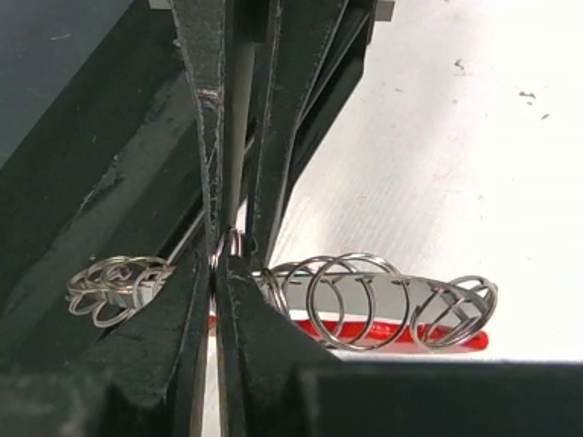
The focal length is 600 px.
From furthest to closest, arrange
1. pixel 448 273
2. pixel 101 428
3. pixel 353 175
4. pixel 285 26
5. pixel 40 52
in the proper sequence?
pixel 40 52 > pixel 353 175 > pixel 448 273 > pixel 285 26 > pixel 101 428

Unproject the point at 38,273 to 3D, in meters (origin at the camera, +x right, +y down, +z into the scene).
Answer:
(-0.153, 0.034, 0.351)

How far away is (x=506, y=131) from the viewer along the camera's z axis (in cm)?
35.0

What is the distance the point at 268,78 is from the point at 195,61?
1.8 centimetres

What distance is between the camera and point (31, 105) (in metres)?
0.396

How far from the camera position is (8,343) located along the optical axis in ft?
1.108

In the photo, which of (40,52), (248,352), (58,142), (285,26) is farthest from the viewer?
(40,52)

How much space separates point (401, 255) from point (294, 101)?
204 millimetres

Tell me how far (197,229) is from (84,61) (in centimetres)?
15.5

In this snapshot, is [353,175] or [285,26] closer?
[285,26]

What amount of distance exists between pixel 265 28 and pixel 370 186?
21.4 cm

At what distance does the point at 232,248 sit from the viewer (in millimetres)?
152

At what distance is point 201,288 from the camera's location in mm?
120

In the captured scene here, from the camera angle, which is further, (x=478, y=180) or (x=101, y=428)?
(x=478, y=180)

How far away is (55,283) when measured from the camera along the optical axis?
0.348m

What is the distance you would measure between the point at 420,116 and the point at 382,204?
6.0 cm

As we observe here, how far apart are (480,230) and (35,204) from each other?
0.872 feet

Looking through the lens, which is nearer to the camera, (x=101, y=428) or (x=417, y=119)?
(x=101, y=428)

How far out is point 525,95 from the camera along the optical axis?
35.7 centimetres

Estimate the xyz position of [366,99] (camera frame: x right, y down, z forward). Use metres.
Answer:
(0.045, -0.072, 0.369)

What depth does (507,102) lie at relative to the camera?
0.357m

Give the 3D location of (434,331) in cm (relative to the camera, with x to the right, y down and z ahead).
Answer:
(3.5, 2.8, 15.6)

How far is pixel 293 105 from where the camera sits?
14.3 centimetres
